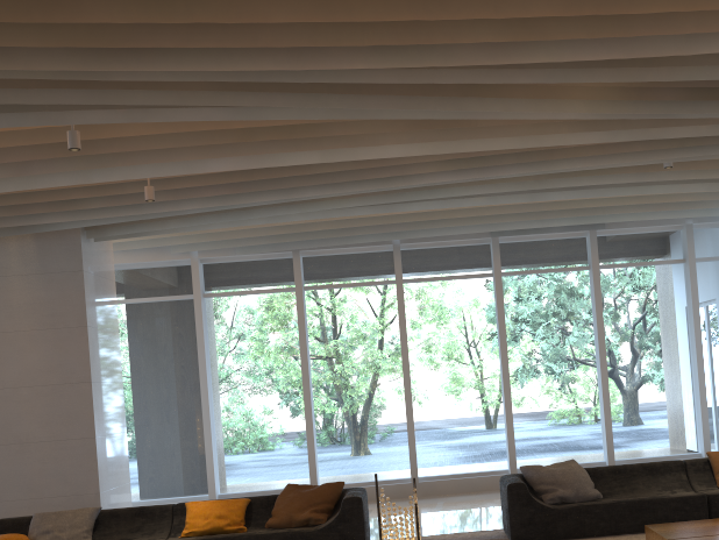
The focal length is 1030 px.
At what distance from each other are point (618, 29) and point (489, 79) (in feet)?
3.06

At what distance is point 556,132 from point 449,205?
3036 millimetres

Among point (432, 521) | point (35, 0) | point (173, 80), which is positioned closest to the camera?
point (35, 0)

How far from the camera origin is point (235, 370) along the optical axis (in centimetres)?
1455

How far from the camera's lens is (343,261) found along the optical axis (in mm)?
14631

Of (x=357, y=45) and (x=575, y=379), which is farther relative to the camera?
(x=575, y=379)

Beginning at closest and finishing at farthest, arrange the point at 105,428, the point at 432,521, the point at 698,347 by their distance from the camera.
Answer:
the point at 432,521 < the point at 105,428 < the point at 698,347

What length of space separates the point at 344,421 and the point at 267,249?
2.60 metres

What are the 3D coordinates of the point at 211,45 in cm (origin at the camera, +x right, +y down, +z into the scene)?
(-83, -126, 614)

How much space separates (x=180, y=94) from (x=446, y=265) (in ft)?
26.2

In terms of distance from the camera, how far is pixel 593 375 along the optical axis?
14.3m

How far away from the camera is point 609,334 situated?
14326 mm

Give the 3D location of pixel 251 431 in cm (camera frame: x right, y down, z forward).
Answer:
(-148, 224, 1445)

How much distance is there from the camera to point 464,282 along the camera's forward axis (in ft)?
47.6

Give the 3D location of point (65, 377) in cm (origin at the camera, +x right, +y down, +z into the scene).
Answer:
(-326, 122, 1196)

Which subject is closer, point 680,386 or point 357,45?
point 357,45

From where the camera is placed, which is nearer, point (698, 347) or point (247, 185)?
point (247, 185)

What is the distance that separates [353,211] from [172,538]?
411 centimetres

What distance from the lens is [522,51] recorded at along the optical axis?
6.43 m

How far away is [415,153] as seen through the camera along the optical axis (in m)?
8.87

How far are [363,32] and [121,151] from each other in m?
3.34

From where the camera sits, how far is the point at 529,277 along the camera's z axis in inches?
570

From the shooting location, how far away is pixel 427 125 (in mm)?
8681
